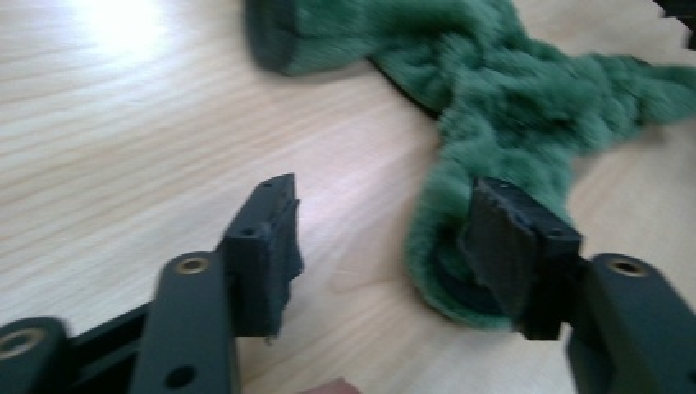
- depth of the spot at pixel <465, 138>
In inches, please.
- 4.8 in.
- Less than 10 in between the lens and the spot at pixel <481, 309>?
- Yes.
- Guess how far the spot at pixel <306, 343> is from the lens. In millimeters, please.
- 102 mm.
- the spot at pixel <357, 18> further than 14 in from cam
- No.
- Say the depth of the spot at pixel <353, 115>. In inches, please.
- 6.1 in.
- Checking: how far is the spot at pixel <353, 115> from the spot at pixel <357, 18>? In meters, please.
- 0.041 m.
